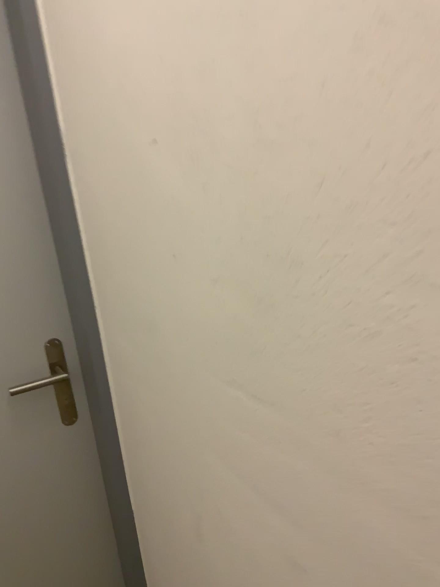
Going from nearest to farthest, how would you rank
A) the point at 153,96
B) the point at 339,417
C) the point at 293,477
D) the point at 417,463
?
1. the point at 417,463
2. the point at 339,417
3. the point at 293,477
4. the point at 153,96

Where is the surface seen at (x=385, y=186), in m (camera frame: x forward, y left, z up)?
(0.37, -0.13, 0.08)

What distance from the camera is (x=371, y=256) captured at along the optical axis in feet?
1.30

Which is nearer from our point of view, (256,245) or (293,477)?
(256,245)

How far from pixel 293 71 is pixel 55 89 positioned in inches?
26.6

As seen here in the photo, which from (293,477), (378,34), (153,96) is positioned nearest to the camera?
(378,34)

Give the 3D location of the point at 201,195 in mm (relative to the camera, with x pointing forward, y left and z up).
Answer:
(599, 21, 113)

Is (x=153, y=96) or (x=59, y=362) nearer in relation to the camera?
(x=153, y=96)

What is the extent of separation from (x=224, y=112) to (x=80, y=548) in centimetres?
124

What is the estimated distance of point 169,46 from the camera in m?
0.58

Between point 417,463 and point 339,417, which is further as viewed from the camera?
point 339,417

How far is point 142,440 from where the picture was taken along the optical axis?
40.9 inches

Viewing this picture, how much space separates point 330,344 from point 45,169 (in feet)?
2.65

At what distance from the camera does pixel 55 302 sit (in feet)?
3.78

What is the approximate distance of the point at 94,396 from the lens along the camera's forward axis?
116 centimetres

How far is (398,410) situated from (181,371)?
431 millimetres

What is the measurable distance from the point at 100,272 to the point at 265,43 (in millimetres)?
650

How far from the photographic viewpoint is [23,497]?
3.92 ft

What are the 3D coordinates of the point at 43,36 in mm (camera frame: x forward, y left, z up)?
(930, 336, 479)

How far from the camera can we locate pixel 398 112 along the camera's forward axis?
34 cm

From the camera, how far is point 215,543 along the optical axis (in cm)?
83

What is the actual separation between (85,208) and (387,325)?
0.73m

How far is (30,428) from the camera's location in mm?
1171
